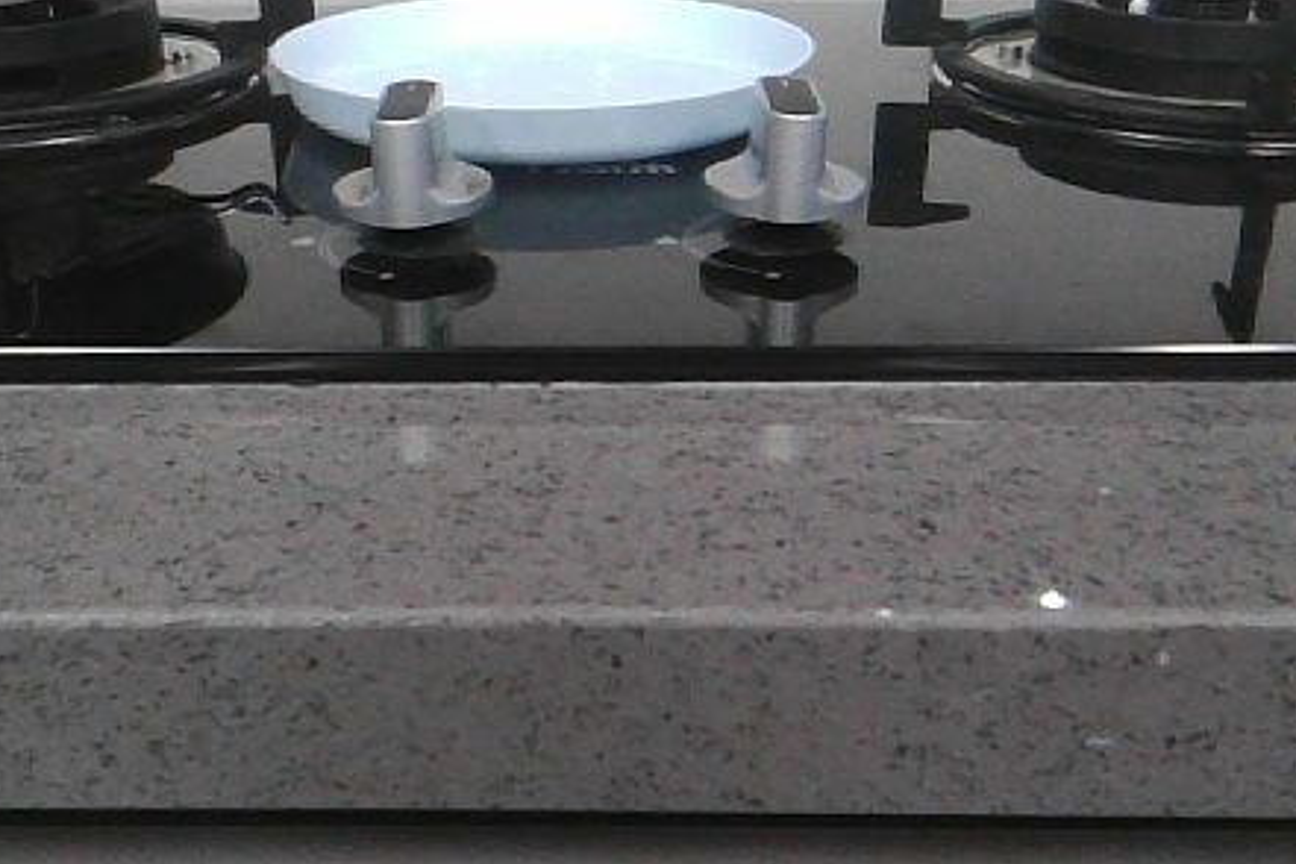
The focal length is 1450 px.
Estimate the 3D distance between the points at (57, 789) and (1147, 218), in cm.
74.0
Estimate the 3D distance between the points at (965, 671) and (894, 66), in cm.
61.2
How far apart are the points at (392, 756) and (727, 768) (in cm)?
5.7
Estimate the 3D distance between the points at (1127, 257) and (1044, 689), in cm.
66.2
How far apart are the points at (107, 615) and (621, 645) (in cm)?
8.4
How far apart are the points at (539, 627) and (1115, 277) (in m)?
0.697
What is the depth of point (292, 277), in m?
0.852
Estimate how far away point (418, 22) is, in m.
0.562
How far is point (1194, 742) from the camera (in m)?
0.240
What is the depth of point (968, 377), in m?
0.310
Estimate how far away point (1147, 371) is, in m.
0.312
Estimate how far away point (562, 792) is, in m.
0.246
